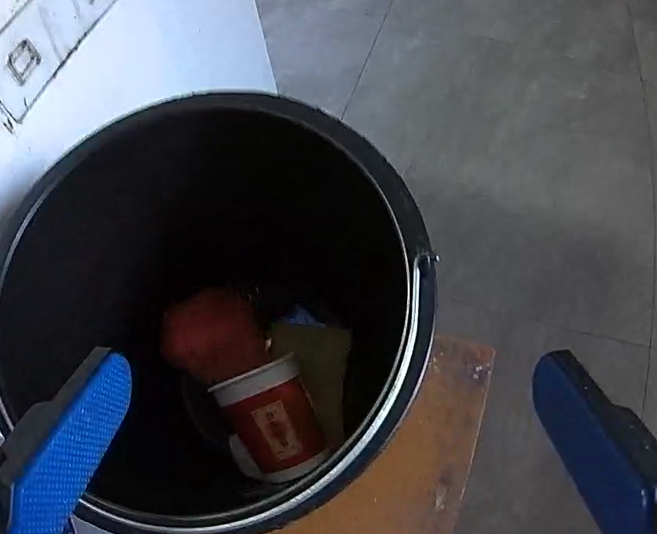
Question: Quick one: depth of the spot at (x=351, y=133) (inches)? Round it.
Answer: Looks like 10 in.

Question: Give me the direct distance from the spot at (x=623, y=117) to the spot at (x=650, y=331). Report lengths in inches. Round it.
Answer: Close to 22 in.

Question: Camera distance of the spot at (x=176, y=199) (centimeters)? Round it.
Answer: Depth: 33 cm.

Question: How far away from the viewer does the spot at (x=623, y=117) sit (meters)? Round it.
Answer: 1.03 m, roughly.

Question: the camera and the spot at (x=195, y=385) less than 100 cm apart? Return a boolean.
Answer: True

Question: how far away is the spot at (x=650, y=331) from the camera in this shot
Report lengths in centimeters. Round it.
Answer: Depth: 82 cm.

